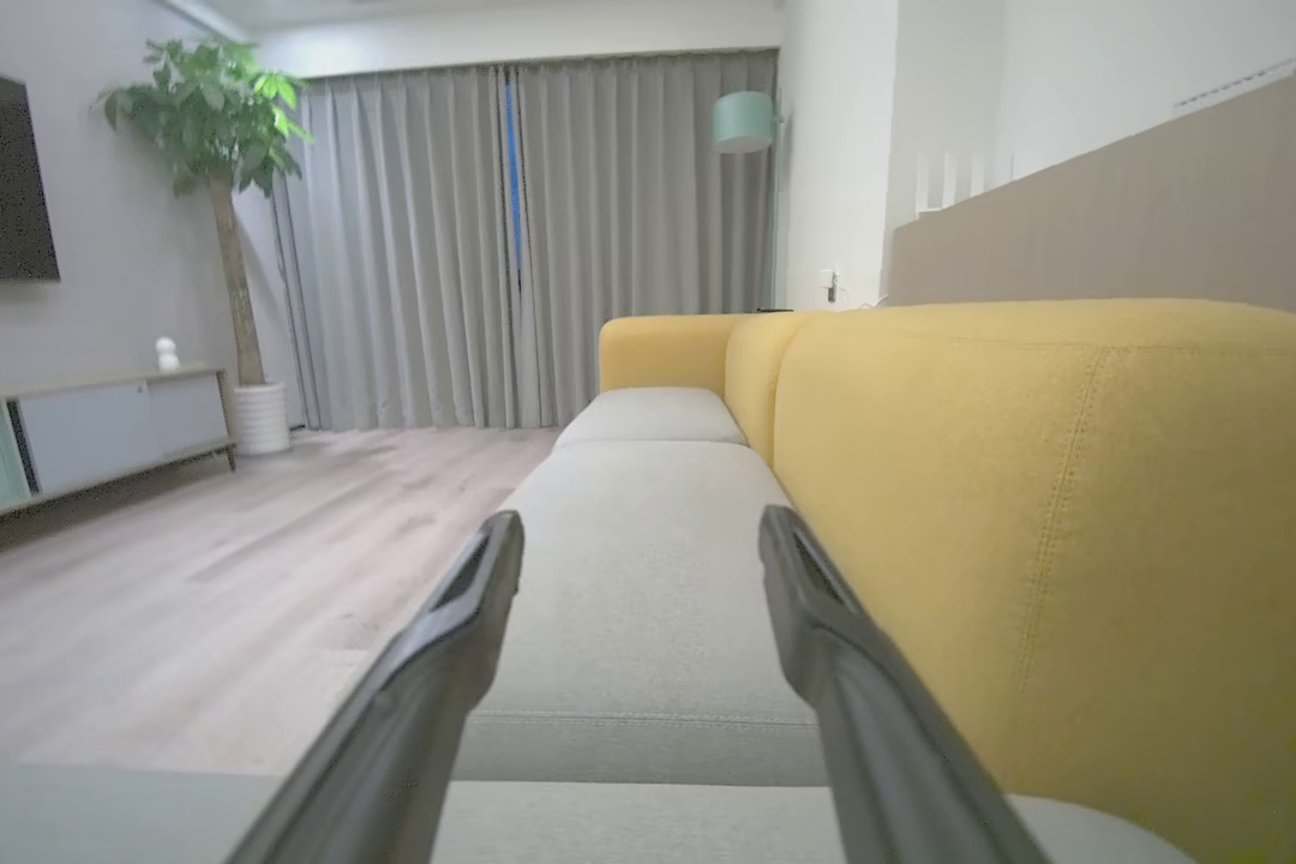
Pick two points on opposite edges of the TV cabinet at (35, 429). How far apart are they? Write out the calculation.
True size ~ 34.6 cm
Opposite edges: (26, 392), (52, 498)
Size in the image = sqrt((52 - 26)**2 + (498 - 392)**2) = 109 px
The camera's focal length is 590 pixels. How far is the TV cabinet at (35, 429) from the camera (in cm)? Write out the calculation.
Distance = focal length * true size / size in the image = 590 * 34.6 / 109 = 187.3 cm
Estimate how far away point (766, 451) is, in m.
1.549
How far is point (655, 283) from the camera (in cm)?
341.7
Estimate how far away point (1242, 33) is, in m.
0.799
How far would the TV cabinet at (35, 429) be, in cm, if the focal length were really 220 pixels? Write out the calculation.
Distance = focal length * true size / size in the image = 220 * 34.6 / 109 = 69.8 cm
